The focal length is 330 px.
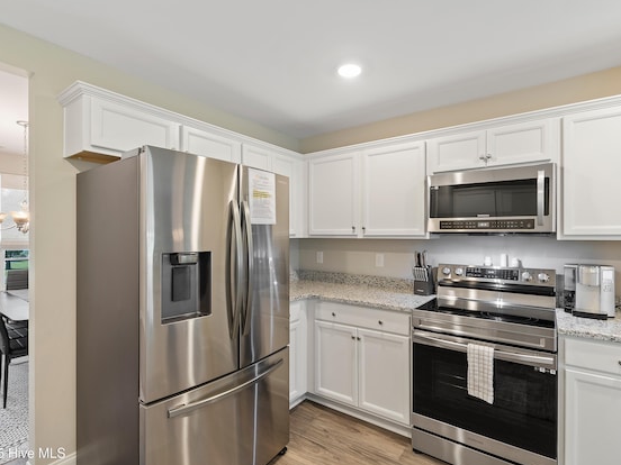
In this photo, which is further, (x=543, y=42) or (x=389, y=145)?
(x=389, y=145)

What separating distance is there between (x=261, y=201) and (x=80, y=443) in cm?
175

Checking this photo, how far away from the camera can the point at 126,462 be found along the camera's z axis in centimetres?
158

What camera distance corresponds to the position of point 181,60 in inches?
84.2

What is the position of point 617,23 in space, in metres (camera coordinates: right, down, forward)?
(1.60, -1.09, 1.66)

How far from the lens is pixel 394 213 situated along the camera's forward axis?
2720 mm

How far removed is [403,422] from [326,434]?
56cm

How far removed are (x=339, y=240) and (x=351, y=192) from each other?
64 cm

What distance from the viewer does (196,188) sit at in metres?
1.67

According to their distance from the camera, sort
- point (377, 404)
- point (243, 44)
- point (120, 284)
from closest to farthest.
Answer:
point (120, 284)
point (243, 44)
point (377, 404)

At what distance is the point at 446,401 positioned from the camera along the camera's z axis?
206 centimetres

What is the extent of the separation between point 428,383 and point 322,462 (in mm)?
850

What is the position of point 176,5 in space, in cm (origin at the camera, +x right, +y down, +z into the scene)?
(-65, -110, 163)

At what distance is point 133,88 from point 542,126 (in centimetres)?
276

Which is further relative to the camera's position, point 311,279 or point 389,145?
point 311,279

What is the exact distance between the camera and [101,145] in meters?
1.87

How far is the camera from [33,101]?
192 centimetres

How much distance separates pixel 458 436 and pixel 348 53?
8.10 ft

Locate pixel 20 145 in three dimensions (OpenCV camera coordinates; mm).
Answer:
(-3634, -1095, 4301)

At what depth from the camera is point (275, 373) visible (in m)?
2.11

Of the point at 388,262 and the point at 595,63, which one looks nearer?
the point at 595,63

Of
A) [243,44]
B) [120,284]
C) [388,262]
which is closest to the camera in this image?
[120,284]

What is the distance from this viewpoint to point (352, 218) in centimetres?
296
